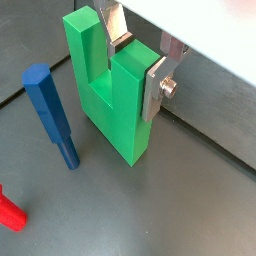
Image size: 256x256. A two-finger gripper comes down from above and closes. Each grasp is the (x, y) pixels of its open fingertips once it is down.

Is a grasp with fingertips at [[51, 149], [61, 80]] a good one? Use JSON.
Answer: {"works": true}

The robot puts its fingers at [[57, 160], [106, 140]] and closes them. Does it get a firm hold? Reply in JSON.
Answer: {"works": false, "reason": "misses"}

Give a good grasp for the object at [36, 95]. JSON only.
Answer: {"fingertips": [[26, 125], [73, 98]]}

